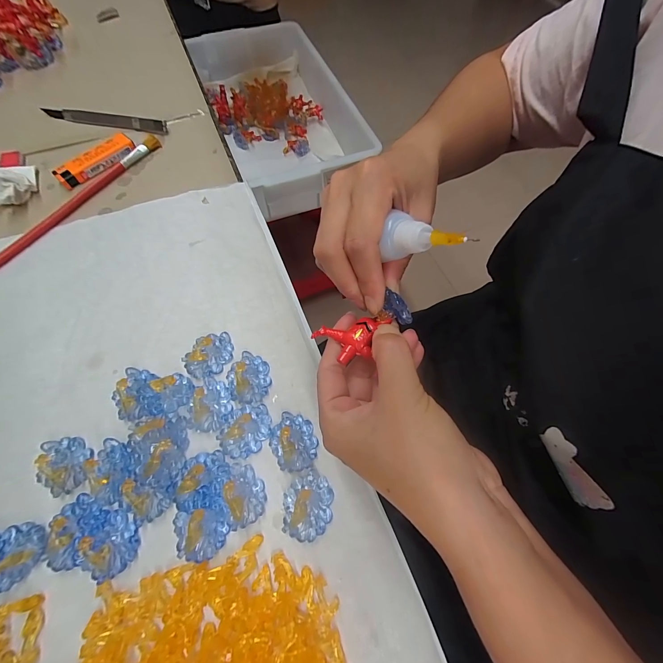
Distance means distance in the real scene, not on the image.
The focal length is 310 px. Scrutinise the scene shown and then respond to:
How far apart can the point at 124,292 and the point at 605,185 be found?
34.2cm

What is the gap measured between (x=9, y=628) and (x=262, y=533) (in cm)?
14.2

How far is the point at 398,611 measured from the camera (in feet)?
0.575

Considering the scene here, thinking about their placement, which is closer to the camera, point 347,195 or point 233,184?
point 347,195

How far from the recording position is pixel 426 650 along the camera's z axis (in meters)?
0.168

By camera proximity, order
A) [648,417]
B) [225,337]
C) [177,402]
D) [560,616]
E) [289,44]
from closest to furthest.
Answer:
[560,616] → [648,417] → [177,402] → [225,337] → [289,44]

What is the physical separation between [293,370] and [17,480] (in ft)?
0.627

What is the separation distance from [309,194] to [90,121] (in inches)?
11.96

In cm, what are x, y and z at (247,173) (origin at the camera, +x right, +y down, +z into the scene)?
(-17.8, -33.6, 65.7)

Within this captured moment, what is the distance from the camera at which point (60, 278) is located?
0.856 feet

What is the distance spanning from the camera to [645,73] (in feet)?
0.578

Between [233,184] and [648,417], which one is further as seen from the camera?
[233,184]

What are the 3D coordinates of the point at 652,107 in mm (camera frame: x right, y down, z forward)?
(176, -123, 170)

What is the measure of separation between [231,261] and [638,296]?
27.2 cm

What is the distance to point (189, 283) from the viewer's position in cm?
26.5

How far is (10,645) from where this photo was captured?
0.167m

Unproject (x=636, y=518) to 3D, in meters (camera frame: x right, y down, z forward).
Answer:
(0.143, 0.088, 0.145)

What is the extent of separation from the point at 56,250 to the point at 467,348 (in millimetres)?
373

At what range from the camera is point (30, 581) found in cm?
18.0

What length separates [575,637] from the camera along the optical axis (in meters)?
0.114

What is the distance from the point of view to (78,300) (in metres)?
0.253

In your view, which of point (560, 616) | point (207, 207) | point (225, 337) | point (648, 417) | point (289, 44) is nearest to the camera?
point (560, 616)
